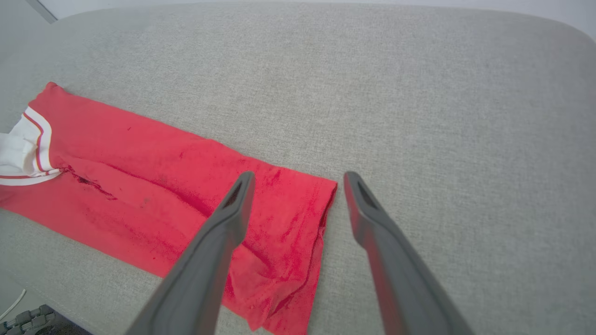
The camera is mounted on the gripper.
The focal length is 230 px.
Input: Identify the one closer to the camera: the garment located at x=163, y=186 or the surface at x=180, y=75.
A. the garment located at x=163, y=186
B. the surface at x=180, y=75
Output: A. the garment located at x=163, y=186
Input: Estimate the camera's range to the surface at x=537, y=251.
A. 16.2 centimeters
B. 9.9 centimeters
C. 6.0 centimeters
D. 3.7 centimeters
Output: A. 16.2 centimeters
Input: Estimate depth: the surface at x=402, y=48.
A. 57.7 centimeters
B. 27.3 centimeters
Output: B. 27.3 centimeters
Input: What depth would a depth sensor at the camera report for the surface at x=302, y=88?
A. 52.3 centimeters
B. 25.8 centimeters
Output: B. 25.8 centimeters
